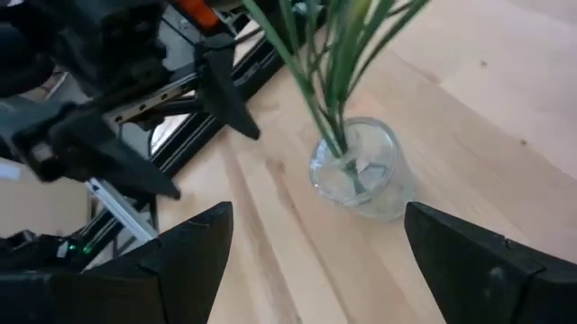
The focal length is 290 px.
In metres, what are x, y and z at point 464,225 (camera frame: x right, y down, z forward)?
(0.050, 0.018, 0.082)

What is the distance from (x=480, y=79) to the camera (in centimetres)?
24.8

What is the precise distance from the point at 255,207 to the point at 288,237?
2.61 inches

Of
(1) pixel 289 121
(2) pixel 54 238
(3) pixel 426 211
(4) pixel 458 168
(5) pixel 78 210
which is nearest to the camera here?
(3) pixel 426 211

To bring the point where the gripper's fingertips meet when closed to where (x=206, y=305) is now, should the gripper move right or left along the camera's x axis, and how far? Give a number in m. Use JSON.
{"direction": "left", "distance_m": 0.034}

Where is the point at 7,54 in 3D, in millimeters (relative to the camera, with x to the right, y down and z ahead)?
(-197, -77, 202)

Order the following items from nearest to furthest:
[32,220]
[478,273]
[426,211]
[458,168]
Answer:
[478,273] < [426,211] < [458,168] < [32,220]

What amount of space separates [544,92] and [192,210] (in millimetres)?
420

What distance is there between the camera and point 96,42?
191 millimetres

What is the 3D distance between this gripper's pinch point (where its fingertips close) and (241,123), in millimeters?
149

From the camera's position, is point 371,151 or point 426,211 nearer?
point 426,211

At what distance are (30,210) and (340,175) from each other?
275.7 cm

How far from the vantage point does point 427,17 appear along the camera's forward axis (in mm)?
306

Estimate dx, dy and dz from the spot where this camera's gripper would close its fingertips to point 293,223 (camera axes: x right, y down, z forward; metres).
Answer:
(-0.007, 0.046, 0.202)

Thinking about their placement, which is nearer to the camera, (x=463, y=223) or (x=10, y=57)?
(x=463, y=223)

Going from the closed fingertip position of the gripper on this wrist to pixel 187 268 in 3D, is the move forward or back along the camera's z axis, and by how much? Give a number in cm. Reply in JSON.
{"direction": "back", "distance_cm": 3.8}

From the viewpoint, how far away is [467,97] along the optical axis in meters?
0.249

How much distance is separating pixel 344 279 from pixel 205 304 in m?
0.197

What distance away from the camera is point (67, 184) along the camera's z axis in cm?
251.1

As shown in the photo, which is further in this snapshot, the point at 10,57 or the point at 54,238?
the point at 54,238

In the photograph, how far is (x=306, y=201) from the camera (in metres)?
0.311

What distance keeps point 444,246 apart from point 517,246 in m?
0.017

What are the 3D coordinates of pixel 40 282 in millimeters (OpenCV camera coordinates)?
(-30, 14, 35)

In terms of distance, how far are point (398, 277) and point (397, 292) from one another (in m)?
0.012

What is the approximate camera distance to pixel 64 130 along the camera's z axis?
0.566ft

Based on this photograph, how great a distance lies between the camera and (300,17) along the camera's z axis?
0.402 m

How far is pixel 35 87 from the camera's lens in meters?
0.223
